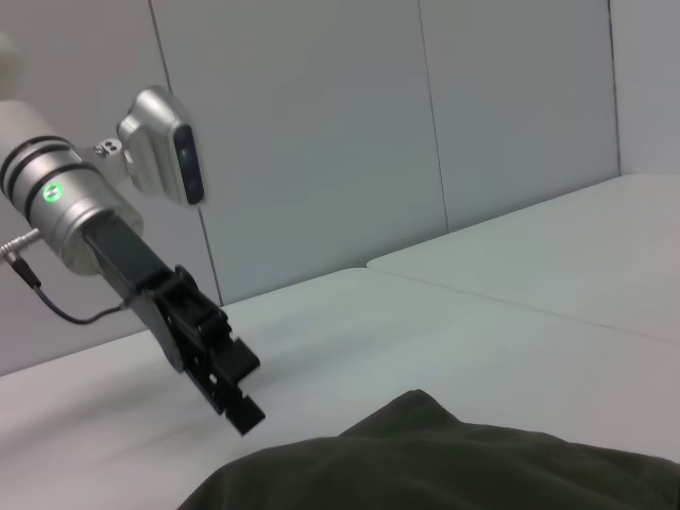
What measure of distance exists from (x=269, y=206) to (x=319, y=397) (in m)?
0.393

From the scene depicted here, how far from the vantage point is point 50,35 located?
0.709 m

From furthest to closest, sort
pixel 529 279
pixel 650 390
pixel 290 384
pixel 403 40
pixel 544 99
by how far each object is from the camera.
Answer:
1. pixel 544 99
2. pixel 403 40
3. pixel 529 279
4. pixel 290 384
5. pixel 650 390

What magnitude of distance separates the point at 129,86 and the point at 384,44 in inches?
14.28

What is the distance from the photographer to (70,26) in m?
0.717

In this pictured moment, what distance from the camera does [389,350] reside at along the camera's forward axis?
59.5cm

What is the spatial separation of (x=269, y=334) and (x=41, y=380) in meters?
0.242

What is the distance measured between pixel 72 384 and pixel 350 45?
21.99 inches

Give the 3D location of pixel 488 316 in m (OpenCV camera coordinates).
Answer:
(0.140, 0.058, 0.634)

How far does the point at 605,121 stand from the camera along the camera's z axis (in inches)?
44.98

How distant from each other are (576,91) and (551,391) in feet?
2.566

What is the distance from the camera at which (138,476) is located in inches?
17.99

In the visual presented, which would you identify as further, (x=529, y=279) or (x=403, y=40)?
(x=403, y=40)

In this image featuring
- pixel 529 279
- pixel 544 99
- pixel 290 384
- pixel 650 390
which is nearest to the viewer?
pixel 650 390

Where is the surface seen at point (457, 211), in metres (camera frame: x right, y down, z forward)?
(0.178, -0.072, 1.029)

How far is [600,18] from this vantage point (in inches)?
43.31

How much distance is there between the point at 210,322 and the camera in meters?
0.425

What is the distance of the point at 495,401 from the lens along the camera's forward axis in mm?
464

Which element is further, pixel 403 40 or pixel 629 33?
pixel 629 33

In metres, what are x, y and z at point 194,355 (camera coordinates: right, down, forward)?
(-0.105, 0.068, 0.448)

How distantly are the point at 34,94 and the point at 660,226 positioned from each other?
762mm

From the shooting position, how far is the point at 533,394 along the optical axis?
18.27 inches

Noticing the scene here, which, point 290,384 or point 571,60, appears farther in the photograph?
point 571,60
